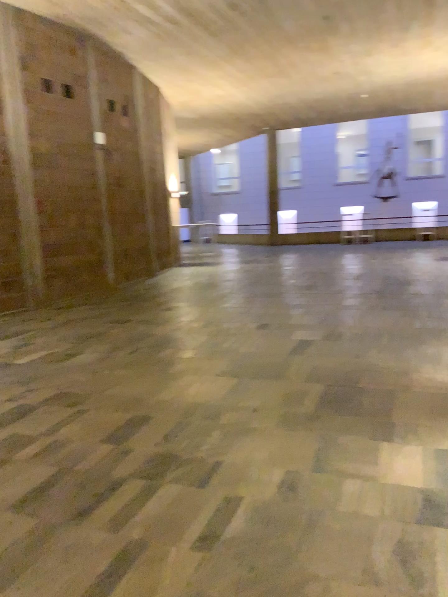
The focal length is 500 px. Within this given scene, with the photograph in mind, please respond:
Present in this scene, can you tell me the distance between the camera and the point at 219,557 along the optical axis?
2.04 meters

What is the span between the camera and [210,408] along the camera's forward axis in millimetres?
3582

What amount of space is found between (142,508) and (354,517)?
999 millimetres

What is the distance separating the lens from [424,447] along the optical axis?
2846 millimetres

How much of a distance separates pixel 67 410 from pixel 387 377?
2502mm

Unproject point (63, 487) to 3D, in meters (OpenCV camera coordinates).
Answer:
(-0.85, 1.04, 2.65)

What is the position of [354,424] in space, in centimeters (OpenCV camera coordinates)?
(85, 85, 319)

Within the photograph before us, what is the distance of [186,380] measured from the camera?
4.20 meters

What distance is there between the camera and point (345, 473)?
262 centimetres

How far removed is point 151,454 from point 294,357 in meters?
2.08

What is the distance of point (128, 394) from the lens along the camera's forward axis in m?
3.94

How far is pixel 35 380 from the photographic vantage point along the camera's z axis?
172 inches

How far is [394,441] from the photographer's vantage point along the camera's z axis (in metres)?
2.94

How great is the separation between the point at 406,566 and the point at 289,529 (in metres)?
0.49

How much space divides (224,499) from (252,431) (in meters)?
0.76

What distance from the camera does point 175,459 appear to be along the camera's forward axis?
9.41 feet

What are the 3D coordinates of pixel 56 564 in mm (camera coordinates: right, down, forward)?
(-689, 1124, 2049)
